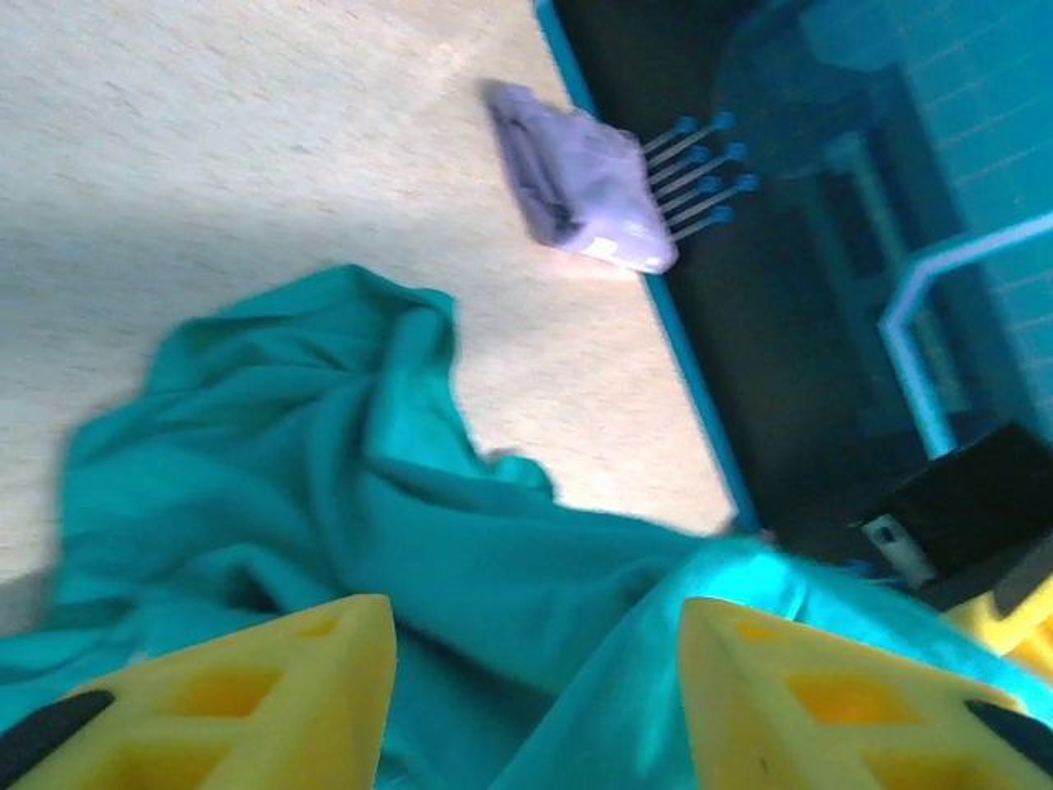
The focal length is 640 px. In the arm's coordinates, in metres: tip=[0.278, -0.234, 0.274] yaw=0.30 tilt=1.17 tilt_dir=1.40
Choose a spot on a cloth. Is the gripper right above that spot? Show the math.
Cloth: pixel (290, 468)
Going straight down, the gripper lands at: (59, 687)
Gap right in the picture ≈ 0.055 m
Gap up in the picture ≈ 0.098 m
Picture right, in the arm's axes = (cos(yaw), sin(yaw)) = (cos(0.30), sin(0.30)) = (0.955, 0.296)
Picture up, in the arm's axes = (-sin(yaw), cos(yaw)) = (-0.296, 0.955)
Move = gap right × picture right + gap up × picture up = 0.055 × (0.955, 0.296) + 0.098 × (-0.296, 0.955) = (0.024, 0.110) m
Goal = tip + move = (0.278, -0.234) + (0.024, 0.110) = (0.302, -0.124) m
Length of the move = √(0.024² + 0.110²) = 0.113 m
Lined up (within 0.02 m)? 0.113 ≥ 0.02, so no
